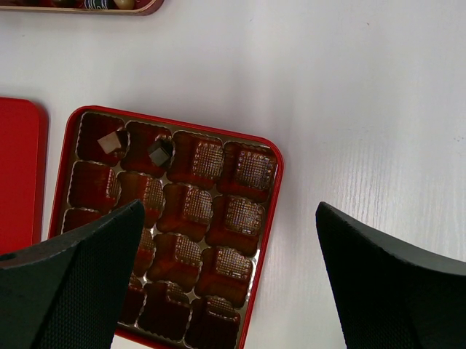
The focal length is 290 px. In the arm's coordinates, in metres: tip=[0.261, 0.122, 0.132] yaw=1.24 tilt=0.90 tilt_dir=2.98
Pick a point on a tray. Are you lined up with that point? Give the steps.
Tray: at (206, 182)
Where the gripper would land if lowered straight down: (251, 198)
Error right in the image ≈ -0.041 m
Error up in the image ≈ 0.012 m
Image right, in the arm's axes = (cos(yaw), sin(yaw)) = (cos(1.24), sin(1.24)) = (0.325, 0.946)
Image up, in the arm's axes = (-sin(yaw), cos(yaw)) = (-0.946, 0.325)
Move = error right * image right + error up * image up = -0.041 * (0.325, 0.946) + 0.012 * (-0.946, 0.325) = (-0.025, -0.035) m
Goal = tip + move = (0.261, 0.122) + (-0.025, -0.035) = (0.236, 0.087) m
Length of the move = sqrt((-0.025)^2 + (-0.035)^2) = 0.043 m
Lined up (within 0.02 m)? 0.043 >= 0.02, so no
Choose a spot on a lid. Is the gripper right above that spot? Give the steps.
Lid: at (23, 119)
Where the gripper would land if lowered straight down: (251, 198)
Error right in the image ≈ -0.250 m
Error up in the image ≈ 0.078 m
Image right, in the arm's axes = (cos(yaw), sin(yaw)) = (cos(1.24), sin(1.24)) = (0.325, 0.946)
Image up, in the arm's axes = (-sin(yaw), cos(yaw)) = (-0.946, 0.325)
Move = error right * image right + error up * image up = -0.250 * (0.325, 0.946) + 0.078 * (-0.946, 0.325) = (-0.155, -0.211) m
Goal = tip + move = (0.261, 0.122) + (-0.155, -0.211) = (0.106, -0.089) m
Length of the move = sqrt((-0.155)^2 + (-0.211)^2) = 0.262 m
Lined up (within 0.02 m)? 0.262 >= 0.02, so no
